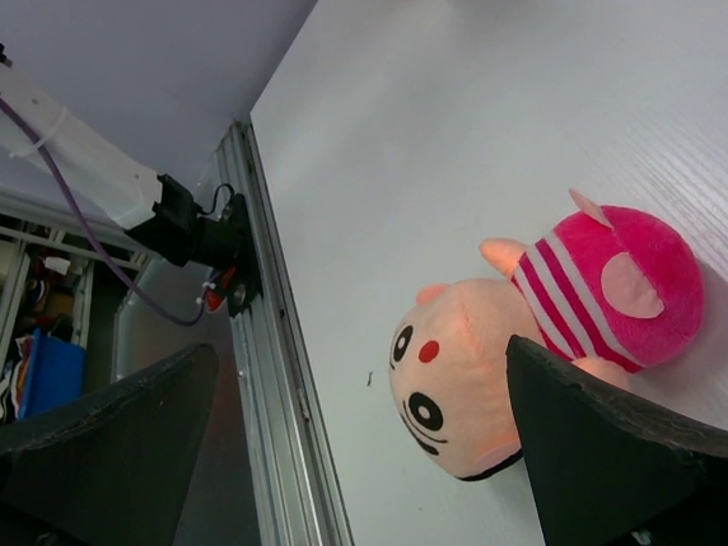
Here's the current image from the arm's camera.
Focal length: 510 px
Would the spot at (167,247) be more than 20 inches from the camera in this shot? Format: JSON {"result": true}
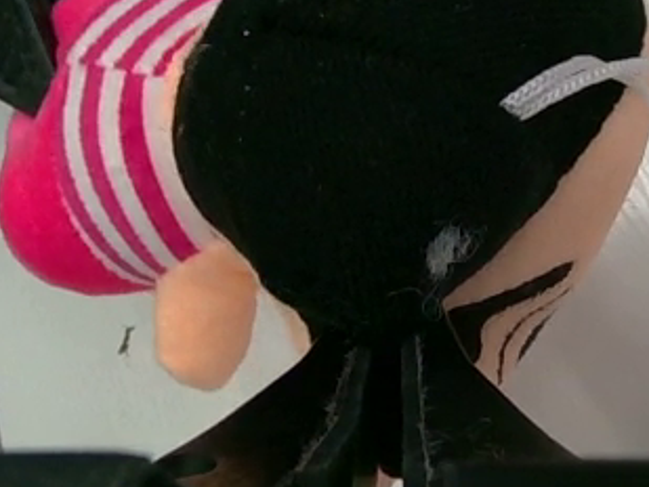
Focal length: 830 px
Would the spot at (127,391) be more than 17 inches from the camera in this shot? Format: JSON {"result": false}
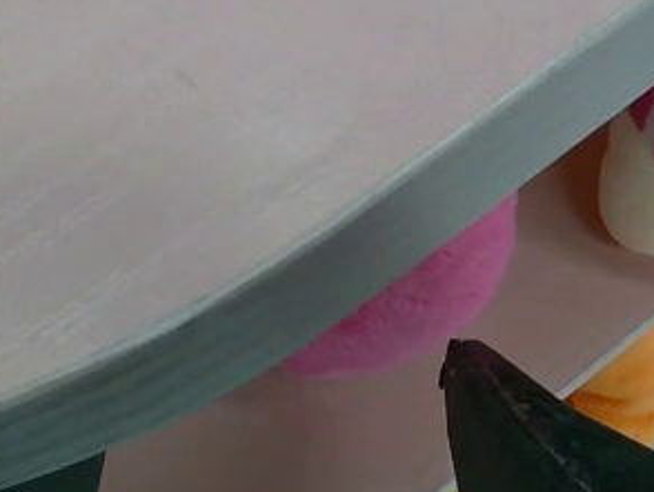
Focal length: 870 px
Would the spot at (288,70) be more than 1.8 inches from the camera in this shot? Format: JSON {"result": true}
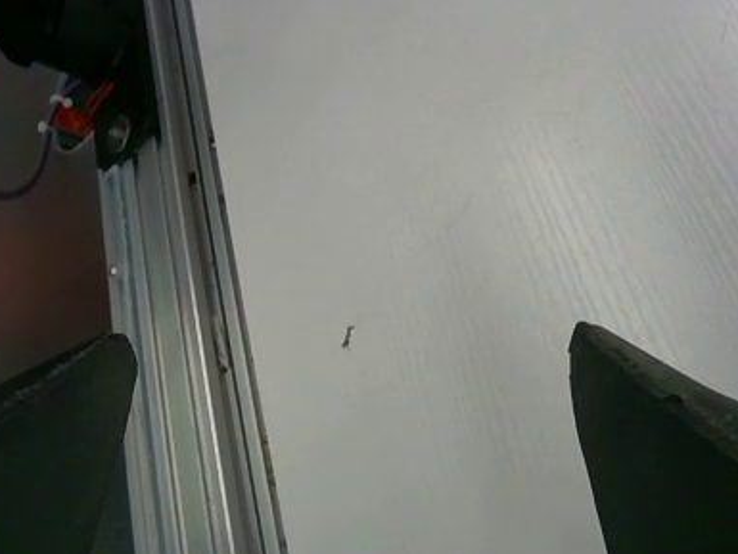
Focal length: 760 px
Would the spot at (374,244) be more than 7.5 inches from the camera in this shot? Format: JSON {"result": true}
